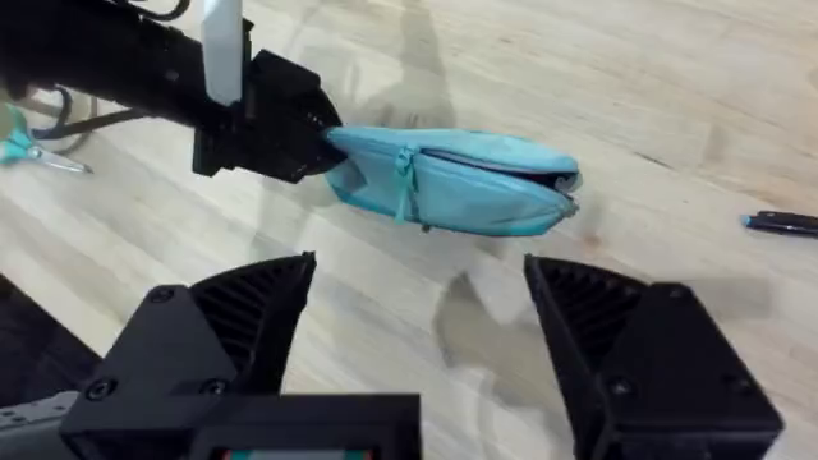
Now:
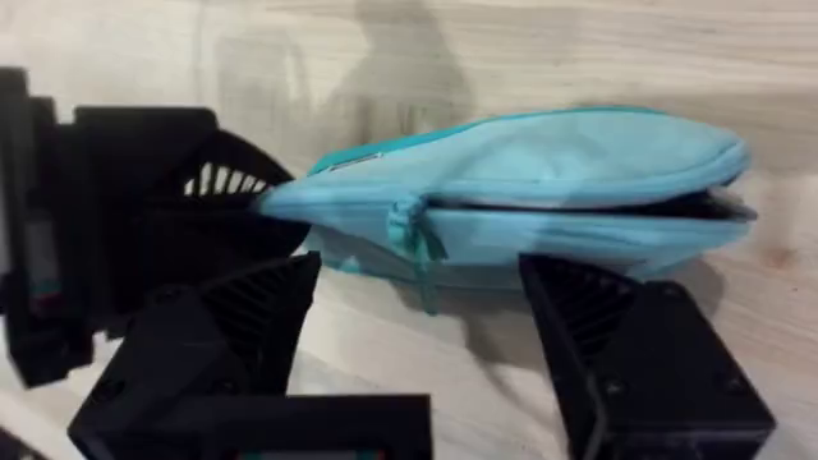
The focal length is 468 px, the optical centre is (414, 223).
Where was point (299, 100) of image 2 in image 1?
[348, 95]
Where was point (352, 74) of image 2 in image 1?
[386, 89]
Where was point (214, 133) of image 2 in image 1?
[315, 89]
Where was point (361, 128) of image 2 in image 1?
[382, 121]
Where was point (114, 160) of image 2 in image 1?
[275, 79]
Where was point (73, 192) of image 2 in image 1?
[263, 83]
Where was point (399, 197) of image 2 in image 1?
[406, 143]
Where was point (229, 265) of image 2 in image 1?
[310, 149]
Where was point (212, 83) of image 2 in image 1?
hidden
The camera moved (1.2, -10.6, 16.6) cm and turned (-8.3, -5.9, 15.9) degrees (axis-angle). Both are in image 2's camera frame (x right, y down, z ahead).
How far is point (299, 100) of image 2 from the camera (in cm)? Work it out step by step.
In image 1: (348, 95)
Lens distortion: small
Corrected for the turn = (348, 95) rotated by (8.3, 5.9, -15.9) degrees = (351, 39)
Parallax in y = 39 - 100 = -61 px
Pixels from centre = 39 - 223 = -184 px
Depth = (focal length × move down - pixels from centre × move ahead) / parallax = (468 × (-10.6) - (-184) × 16.6) / (-61) = (-4960.8 - (-3054.4)) / (-61) = -1906.4 / (-61) = 31.3 cm
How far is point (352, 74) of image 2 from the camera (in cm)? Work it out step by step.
In image 1: (386, 89)
Lens distortion: small
Corrected for the turn = (386, 89) rotated by (8.3, 5.9, -15.9) degrees = (386, 21)
Parallax in y = 21 - 74 = -53 px
Pixels from centre = 21 - 223 = -202 px
Depth = (focal length × move down - pixels from centre × move ahead) / parallax = (468 × (-10.6) - (-202) × 16.6) / (-53) = (-4960.8 - (-3353.2)) / (-53) = -1607.6 / (-53) = 30.3 cm
